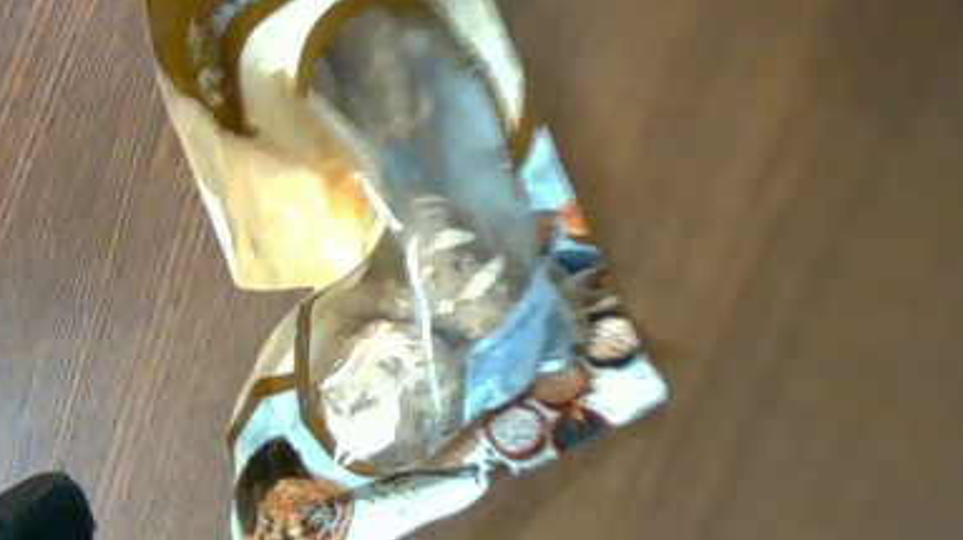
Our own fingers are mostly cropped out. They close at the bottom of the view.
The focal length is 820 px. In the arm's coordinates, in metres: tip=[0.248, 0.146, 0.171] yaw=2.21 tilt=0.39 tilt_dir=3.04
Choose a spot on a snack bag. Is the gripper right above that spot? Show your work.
Snack bag: pixel (456, 362)
Where the gripper would land: (441, 267)
Error right in the picture ≈ 0.003 m
Error up in the picture ≈ -0.026 m
Picture right, in the arm's axes = (cos(yaw), sin(yaw)) = (cos(2.21), sin(2.21)) = (-0.597, 0.803)
Picture up, in the arm's axes = (-sin(yaw), cos(yaw)) = (-0.803, -0.597)
Move = error right × picture right + error up × picture up = 0.003 × (-0.597, 0.803) + (-0.026) × (-0.803, -0.597) = (0.019, 0.018) m
Target = tip + move = (0.248, 0.146) + (0.019, 0.018) = (0.267, 0.164) m
Distance to move = √(0.019² + 0.018²) = 0.026 m
Lined up (within 0.02 m)? 0.026 ≥ 0.02, so no
